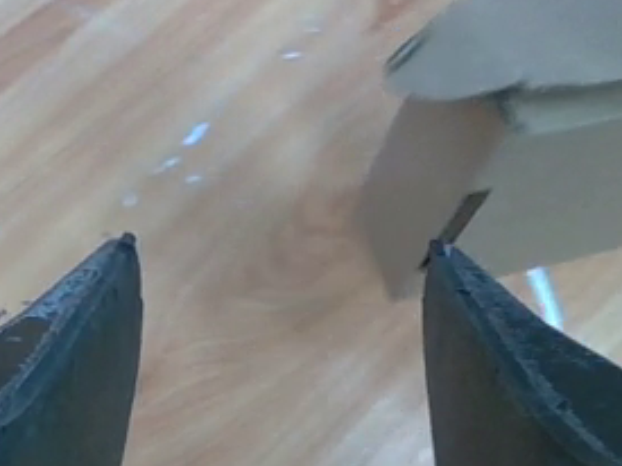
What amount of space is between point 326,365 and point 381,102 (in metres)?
0.079

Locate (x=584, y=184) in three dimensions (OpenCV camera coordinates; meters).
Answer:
(0.051, -0.009, 0.185)

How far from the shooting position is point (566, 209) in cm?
19.8

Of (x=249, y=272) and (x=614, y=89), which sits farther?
(x=249, y=272)

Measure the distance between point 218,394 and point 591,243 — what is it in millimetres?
100

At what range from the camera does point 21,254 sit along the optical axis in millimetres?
258

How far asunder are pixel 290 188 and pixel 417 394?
6.5cm

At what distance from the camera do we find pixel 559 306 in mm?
274

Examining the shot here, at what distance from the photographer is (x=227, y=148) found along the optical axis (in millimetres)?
275

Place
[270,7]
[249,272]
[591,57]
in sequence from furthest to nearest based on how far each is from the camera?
[270,7] → [249,272] → [591,57]

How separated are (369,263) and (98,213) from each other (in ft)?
0.246

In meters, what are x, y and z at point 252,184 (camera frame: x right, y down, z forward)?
(-0.017, -0.014, 0.273)

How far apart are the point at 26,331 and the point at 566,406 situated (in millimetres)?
57

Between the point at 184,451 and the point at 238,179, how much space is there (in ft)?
0.243

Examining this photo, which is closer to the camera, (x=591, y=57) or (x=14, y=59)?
(x=591, y=57)

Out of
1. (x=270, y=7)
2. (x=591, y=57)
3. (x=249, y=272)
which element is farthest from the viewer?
(x=270, y=7)

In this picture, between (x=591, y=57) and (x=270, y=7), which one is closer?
(x=591, y=57)

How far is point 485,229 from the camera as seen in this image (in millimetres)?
193

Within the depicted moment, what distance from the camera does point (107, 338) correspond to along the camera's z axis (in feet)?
0.384

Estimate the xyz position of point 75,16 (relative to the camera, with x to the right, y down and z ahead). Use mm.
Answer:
(-69, -63, 281)

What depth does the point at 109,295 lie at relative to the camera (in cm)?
12.1

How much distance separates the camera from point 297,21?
290mm

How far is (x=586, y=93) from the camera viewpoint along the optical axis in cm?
15.9
